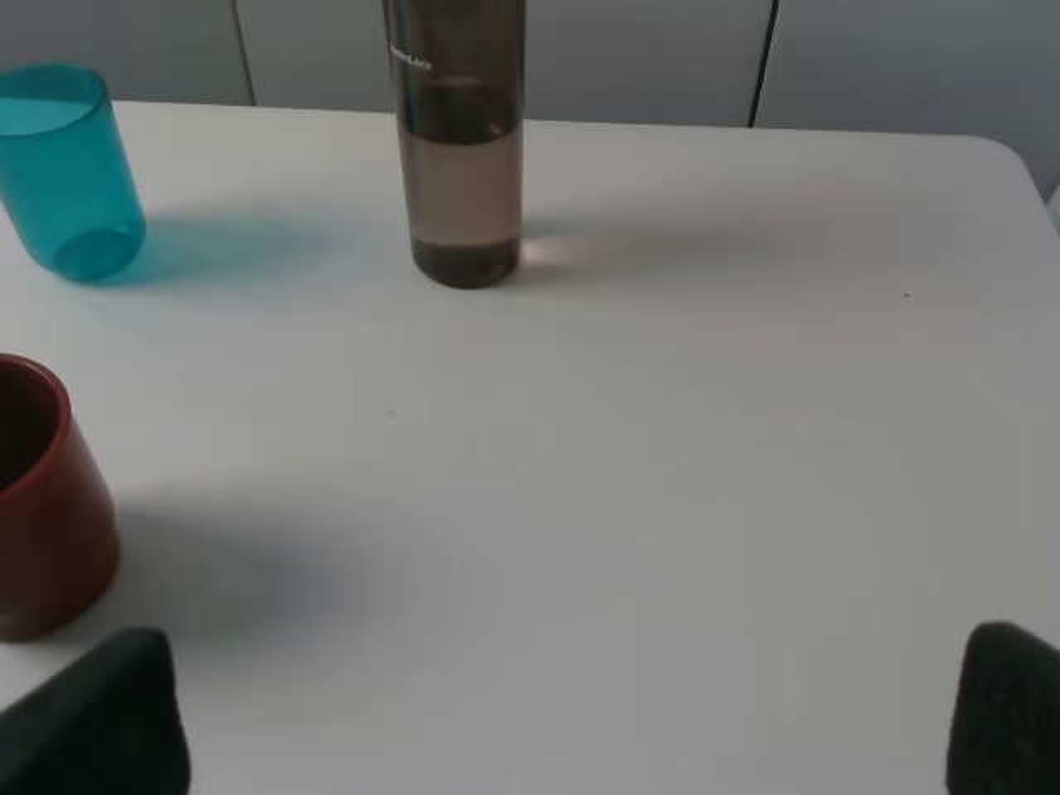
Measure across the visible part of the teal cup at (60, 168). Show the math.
Actual span: about 11.1 cm
Edge pixels: (30, 65), (93, 281)
Span in pixels = sqrt((93 - 30)^2 + (281 - 65)^2) = 225 px
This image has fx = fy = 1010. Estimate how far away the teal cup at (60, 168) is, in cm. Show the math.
Depth = focal length * actual span / span in pixels = 1010 * 11.1 / 225 = 49.8 cm
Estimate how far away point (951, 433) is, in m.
0.49
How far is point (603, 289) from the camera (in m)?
0.55
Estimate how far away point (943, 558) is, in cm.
43.5
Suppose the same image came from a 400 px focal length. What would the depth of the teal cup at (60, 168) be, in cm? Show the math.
Depth = focal length * actual span / span in pixels = 400 * 11.1 / 225 = 19.7 cm
